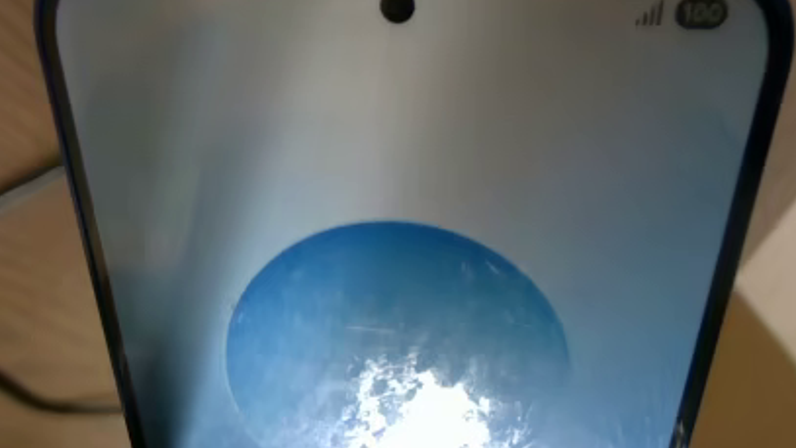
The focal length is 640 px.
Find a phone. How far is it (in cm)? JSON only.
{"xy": [417, 143], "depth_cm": 7.1}
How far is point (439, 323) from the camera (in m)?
0.079
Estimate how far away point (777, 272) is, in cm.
84.1
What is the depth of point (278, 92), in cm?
6.9
